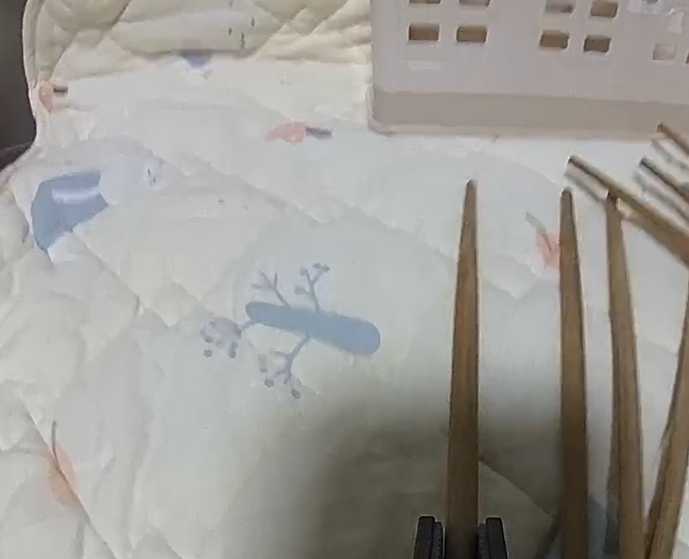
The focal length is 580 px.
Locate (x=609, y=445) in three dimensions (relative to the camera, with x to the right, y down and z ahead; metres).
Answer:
(0.074, 0.046, 0.145)

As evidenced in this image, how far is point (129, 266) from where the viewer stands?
0.729ft

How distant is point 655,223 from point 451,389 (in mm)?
122

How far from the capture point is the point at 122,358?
0.611ft

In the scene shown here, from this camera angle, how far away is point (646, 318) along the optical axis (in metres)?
0.181

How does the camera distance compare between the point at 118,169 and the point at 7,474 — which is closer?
the point at 7,474

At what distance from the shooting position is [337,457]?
152 millimetres

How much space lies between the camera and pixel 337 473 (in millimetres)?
148

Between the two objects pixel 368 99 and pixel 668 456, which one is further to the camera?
pixel 368 99

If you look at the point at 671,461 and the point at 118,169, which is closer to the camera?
the point at 671,461

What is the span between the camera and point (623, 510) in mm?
128

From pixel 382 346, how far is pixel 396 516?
58 millimetres

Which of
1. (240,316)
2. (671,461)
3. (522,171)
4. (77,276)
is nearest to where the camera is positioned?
(671,461)

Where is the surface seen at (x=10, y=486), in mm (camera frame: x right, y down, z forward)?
(-107, 56, 149)

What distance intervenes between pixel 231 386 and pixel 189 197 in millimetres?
113

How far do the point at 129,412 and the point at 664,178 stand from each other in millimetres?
248

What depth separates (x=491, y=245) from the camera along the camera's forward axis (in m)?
0.215

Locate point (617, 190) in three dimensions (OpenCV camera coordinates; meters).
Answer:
(0.115, -0.042, 0.229)

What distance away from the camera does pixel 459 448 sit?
0.485ft

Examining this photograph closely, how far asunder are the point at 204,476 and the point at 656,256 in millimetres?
183

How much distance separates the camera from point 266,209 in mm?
243

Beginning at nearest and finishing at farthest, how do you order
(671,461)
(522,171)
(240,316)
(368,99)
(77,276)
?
(671,461), (240,316), (77,276), (522,171), (368,99)

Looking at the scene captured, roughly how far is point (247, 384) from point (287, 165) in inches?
5.00
